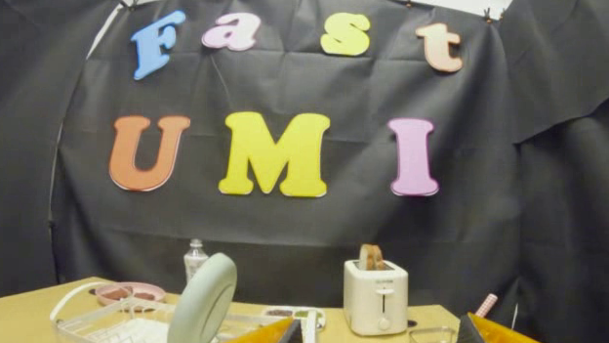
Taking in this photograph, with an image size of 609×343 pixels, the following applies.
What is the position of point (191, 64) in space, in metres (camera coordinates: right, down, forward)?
(-0.474, -0.484, 1.130)

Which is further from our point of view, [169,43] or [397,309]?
[169,43]

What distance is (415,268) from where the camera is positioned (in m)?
0.947

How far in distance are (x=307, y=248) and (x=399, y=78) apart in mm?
791

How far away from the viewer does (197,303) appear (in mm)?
333

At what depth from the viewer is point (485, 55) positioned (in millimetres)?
1123

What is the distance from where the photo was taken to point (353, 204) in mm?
1001

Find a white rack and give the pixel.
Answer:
[129, 339]

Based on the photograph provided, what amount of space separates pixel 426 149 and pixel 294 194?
0.495 m

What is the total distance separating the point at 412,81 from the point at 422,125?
0.221 metres

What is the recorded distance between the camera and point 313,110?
1093 millimetres

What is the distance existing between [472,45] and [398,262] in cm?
109.5

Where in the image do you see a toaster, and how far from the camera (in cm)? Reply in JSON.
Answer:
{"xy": [376, 296], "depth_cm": 59.1}

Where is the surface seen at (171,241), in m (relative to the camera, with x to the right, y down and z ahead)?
(-0.461, 0.251, 0.965)

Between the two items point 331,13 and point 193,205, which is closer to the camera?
point 193,205

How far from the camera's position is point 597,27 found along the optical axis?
1.514 feet

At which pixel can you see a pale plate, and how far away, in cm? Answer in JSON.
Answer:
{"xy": [202, 306], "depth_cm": 33.7}

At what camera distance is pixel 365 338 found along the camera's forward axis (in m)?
0.559

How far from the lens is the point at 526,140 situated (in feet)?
3.048

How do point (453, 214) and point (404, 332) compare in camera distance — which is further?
point (453, 214)
